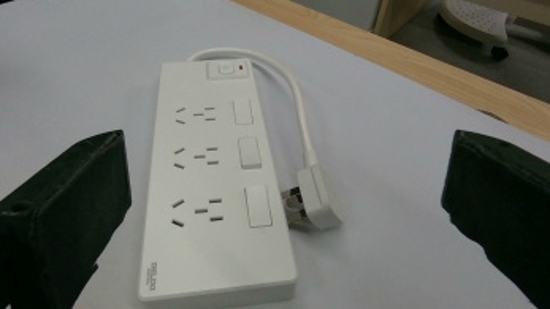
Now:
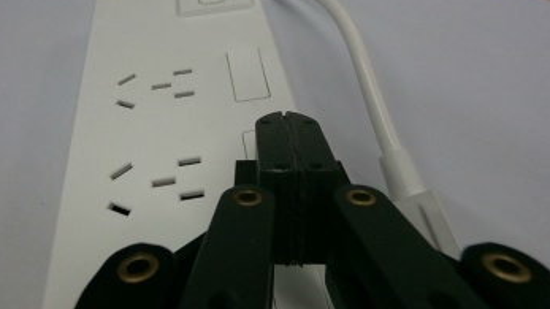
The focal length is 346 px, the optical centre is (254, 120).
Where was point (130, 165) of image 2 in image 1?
[184, 148]
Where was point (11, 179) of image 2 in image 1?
hidden
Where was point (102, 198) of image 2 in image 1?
[170, 161]
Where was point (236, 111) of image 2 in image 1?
[236, 129]
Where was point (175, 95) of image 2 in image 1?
[205, 119]
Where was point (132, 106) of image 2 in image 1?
[183, 123]
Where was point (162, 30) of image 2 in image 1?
[199, 86]
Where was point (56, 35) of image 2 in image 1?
[131, 84]
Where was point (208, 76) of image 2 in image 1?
[222, 111]
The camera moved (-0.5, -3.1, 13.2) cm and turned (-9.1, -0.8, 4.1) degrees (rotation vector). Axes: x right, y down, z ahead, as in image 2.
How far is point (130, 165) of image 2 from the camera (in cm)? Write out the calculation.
Same point in image 1: (184, 148)
Lens distortion: small
With the camera's turn undone = (184, 148) rotated by (9.1, 0.8, -4.1) degrees = (189, 98)
Disparity in y = 98 - 165 = -67 px
Pixels from centre = 98 - 120 = -22 px
Depth = (focal length * move down - pixels from centre * move ahead) / disparity = (346 * (-3.1) - (-22) * 13.2) / (-67) = (-1072.6 - (-290.4)) / (-67) = -782.2 / (-67) = 11.7 cm
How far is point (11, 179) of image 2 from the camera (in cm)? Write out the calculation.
Same point in image 1: hidden, so can't triangulate
Estimated depth: about 14.4 cm
